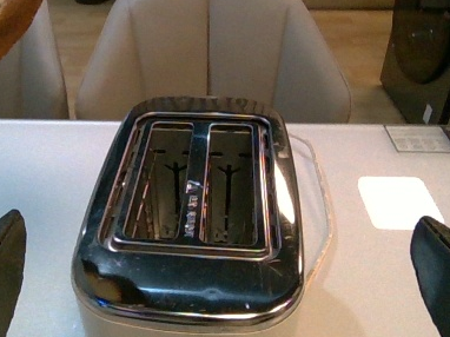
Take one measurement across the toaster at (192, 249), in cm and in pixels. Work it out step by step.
Actual size: about 14.7 cm
Edges: (75, 249), (302, 249)
Apparent size = 302 - 75 = 227 px
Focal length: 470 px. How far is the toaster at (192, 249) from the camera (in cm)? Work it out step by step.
Distance = focal length * actual size / apparent size = 470 * 14.7 / 227 = 30.4 cm
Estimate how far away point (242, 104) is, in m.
0.451
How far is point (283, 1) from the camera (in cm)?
88.8
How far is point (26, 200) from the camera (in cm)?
63.1
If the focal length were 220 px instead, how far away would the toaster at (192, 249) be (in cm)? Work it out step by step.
Distance = focal length * actual size / apparent size = 220 * 14.7 / 227 = 14.2 cm
